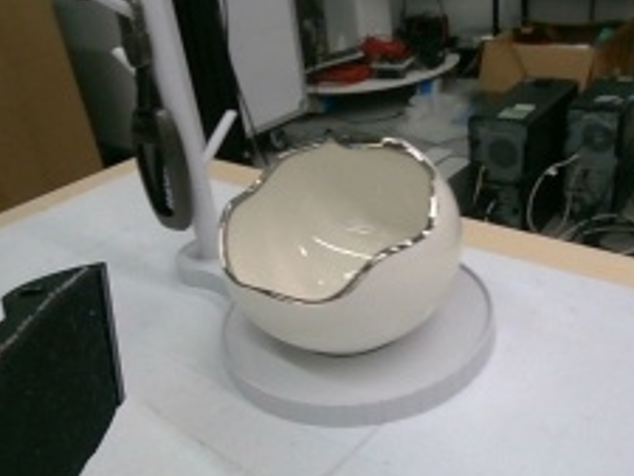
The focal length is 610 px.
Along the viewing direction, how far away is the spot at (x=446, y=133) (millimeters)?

Roughly 2637 mm from the viewpoint.

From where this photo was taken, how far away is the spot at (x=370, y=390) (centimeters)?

32 cm from the camera.

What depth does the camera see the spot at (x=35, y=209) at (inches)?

27 in or so.

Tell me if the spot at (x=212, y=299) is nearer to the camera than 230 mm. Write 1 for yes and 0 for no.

0

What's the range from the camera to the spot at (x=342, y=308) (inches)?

Somewhere near 12 in.

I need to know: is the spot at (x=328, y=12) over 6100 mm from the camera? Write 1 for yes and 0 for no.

0

